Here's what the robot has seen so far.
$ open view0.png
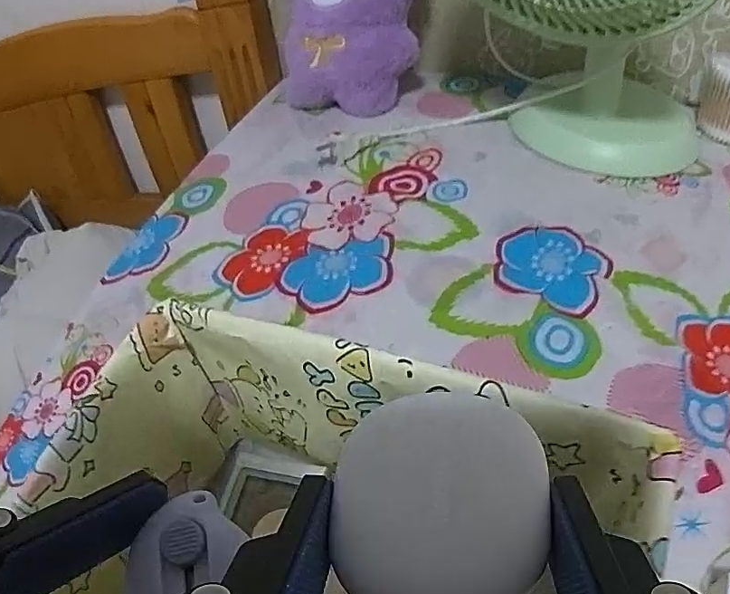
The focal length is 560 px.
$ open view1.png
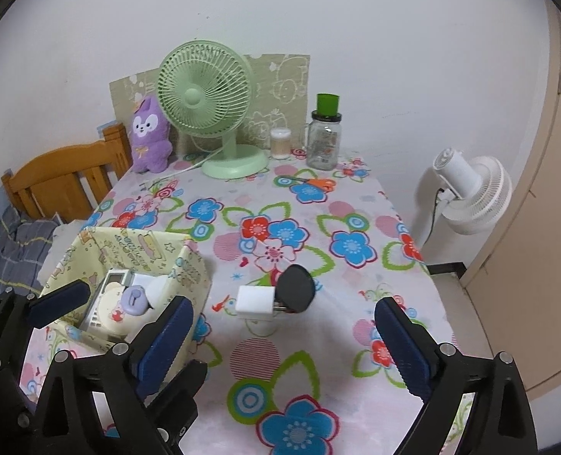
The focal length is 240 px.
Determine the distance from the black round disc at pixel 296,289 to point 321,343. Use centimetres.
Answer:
7.6 centimeters
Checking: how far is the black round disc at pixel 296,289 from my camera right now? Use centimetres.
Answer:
29.0 centimeters
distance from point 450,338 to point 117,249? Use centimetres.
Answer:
49.8 centimeters
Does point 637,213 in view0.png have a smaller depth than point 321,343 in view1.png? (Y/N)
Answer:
N
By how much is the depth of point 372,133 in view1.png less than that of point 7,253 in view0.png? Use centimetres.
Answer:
12.2 centimeters
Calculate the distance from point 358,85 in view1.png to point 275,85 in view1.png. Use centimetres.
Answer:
23.4 centimeters
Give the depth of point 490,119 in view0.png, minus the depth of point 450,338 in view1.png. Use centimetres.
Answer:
24.5 centimeters
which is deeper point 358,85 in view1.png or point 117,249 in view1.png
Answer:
point 358,85 in view1.png
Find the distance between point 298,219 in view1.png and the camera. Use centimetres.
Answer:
43.6 centimeters
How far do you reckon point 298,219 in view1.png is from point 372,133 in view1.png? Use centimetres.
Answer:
43.4 centimeters
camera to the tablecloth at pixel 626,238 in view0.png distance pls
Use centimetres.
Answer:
35.4 centimeters
